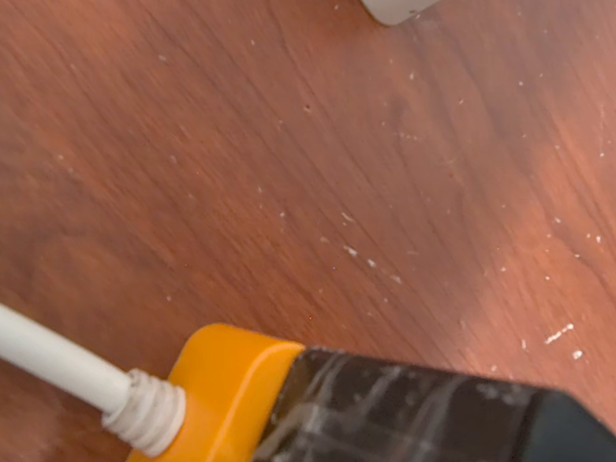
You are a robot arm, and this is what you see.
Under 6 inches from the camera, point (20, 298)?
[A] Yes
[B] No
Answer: [A] Yes
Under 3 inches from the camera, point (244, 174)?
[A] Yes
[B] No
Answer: [B] No
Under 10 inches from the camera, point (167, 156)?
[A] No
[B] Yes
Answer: [B] Yes
